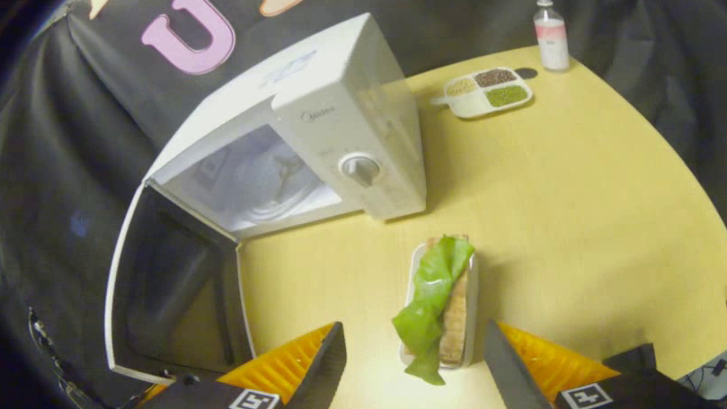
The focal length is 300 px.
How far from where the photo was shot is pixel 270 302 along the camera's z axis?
0.44m

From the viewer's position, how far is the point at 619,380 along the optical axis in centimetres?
4.8

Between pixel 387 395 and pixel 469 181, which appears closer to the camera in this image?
pixel 387 395

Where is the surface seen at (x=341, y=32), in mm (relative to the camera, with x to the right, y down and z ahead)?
(-42, -265, 328)

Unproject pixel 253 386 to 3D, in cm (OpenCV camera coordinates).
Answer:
(-4.5, 7.6, 8.2)

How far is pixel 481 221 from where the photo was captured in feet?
1.09

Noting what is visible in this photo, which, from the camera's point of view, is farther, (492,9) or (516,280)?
(492,9)

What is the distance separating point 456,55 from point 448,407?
28.88 inches

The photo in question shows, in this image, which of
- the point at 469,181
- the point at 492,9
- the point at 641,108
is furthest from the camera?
the point at 641,108

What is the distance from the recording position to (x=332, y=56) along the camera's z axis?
0.26 metres

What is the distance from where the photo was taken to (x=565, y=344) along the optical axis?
0.654ft

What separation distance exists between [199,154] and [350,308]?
316 mm

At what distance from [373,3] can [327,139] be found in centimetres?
43.9

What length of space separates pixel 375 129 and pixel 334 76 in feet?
0.24

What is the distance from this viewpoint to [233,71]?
0.62m

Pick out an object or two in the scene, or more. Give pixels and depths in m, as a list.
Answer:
- white microwave (340, 121): 0.262 m
- small bottle (551, 35): 0.341 m

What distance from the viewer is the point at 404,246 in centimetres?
37.2

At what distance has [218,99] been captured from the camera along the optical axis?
431mm
